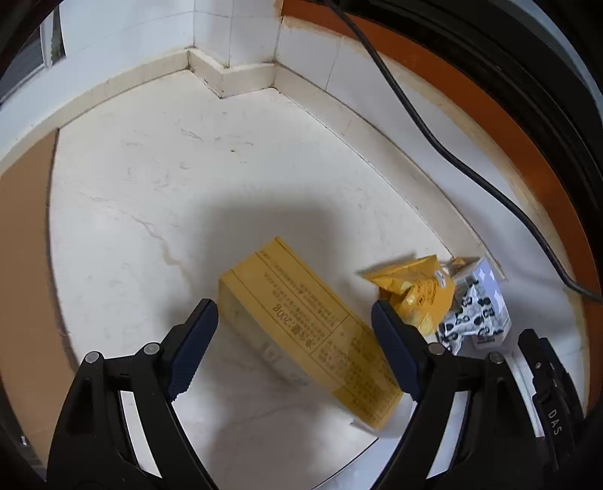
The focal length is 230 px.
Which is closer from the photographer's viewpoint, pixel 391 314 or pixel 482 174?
pixel 391 314

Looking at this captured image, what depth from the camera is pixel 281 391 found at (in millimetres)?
129

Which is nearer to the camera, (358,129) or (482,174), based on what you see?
(482,174)

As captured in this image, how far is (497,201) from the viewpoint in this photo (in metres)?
0.155

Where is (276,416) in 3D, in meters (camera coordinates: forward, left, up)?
(0.120, 0.015, -0.119)

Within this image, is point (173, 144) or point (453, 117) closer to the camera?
point (453, 117)

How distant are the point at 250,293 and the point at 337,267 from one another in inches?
3.65

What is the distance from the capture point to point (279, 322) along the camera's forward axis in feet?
0.339

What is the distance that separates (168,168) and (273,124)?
133 mm

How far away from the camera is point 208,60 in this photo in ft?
0.850

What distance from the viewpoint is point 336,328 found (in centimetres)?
10.6

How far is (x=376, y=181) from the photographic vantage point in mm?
242

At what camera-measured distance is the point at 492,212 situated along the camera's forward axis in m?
0.163

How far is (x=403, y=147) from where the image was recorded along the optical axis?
0.212 meters

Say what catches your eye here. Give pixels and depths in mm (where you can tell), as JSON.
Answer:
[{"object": "brown board", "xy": [23, 264]}, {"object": "black-and-white printed wrapper", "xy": [471, 320], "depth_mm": 153}, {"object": "yellow carton", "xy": [305, 323], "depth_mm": 105}, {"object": "crumpled yellow snack bag", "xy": [418, 294], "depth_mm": 134}]

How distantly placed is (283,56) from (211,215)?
256 millimetres

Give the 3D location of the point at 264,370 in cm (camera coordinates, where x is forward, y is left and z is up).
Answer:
(13.4, 2.2, -8.7)

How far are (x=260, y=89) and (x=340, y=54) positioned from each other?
141mm
